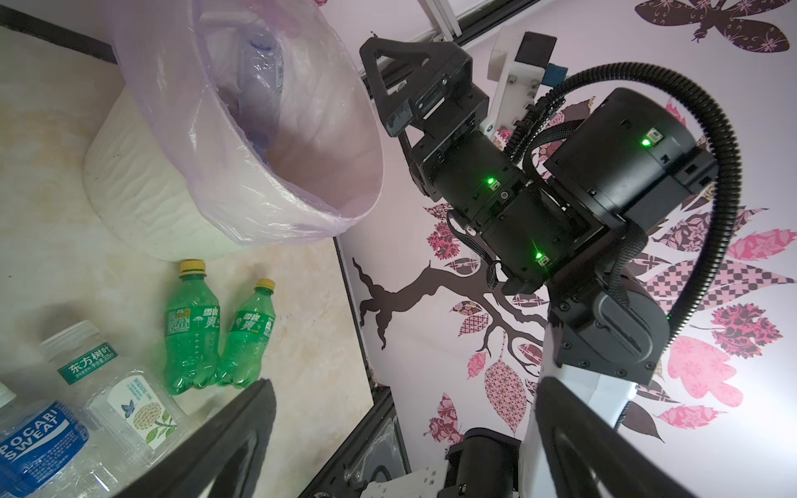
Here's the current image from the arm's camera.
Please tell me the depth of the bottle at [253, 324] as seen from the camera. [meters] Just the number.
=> 0.433
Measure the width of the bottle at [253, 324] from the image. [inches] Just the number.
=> 2.2
